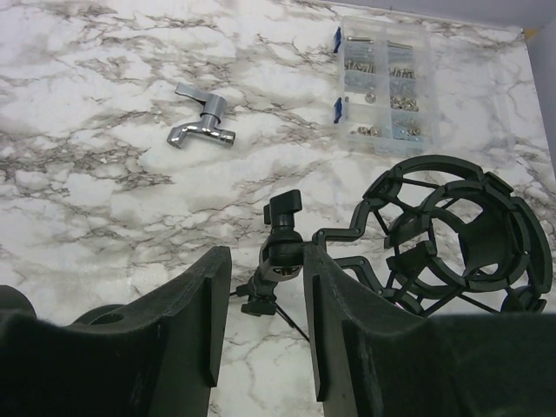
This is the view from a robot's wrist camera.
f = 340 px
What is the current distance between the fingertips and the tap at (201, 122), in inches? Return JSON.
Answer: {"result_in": 13.0}
